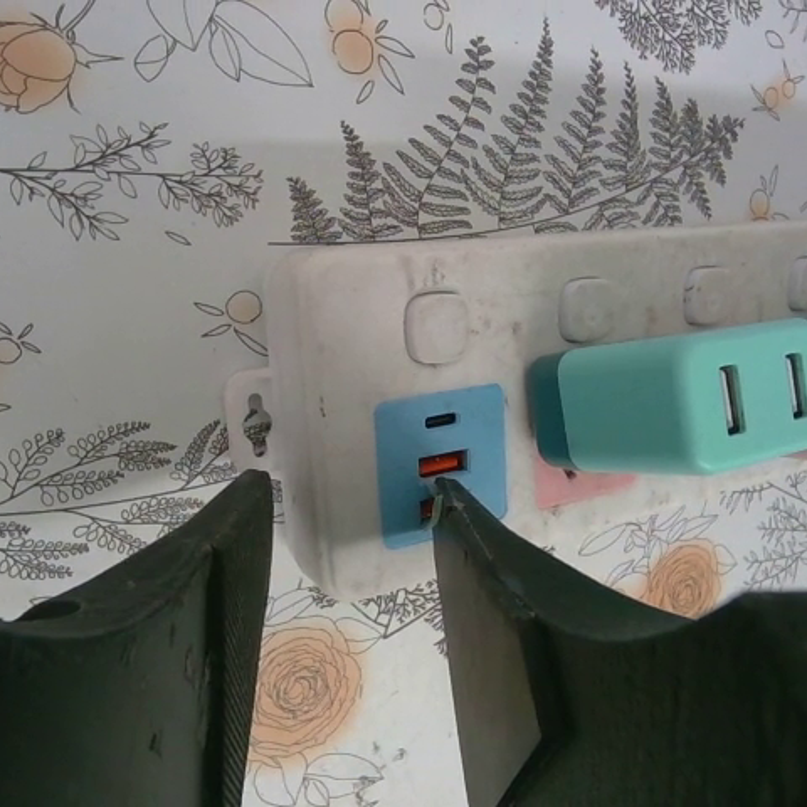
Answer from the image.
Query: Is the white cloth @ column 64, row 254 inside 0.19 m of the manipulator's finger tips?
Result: Yep
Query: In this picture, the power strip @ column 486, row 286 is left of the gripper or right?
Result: Right
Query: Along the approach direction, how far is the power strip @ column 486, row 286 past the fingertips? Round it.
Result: 0.03 m
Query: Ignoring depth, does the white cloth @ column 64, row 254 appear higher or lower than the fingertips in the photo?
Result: Higher
